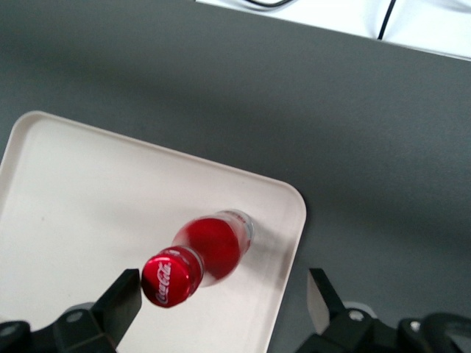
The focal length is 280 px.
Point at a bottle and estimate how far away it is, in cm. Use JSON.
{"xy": [207, 250], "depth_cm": 18.6}
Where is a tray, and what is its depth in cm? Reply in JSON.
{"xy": [96, 198], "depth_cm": 34.2}
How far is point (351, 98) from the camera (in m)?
0.32
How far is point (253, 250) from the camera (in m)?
0.32
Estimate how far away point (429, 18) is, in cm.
32.3
